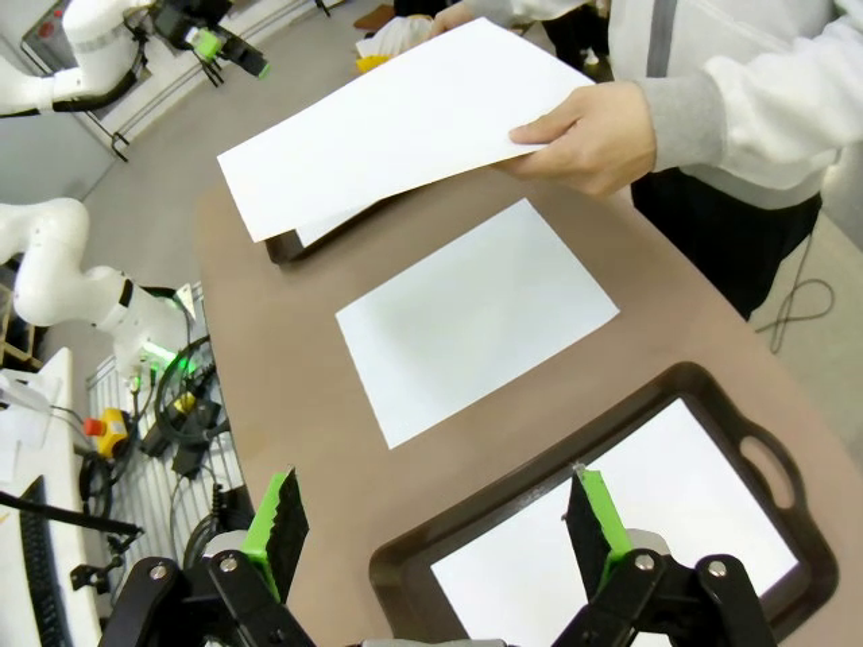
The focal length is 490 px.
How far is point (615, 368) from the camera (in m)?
0.483
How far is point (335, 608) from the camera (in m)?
0.466
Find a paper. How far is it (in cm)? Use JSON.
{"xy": [502, 297], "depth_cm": 56.5}
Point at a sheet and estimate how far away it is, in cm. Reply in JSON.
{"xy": [510, 585], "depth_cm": 41.7}
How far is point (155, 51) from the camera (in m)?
3.035
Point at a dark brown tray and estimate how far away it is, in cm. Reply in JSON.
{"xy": [418, 609], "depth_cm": 43.3}
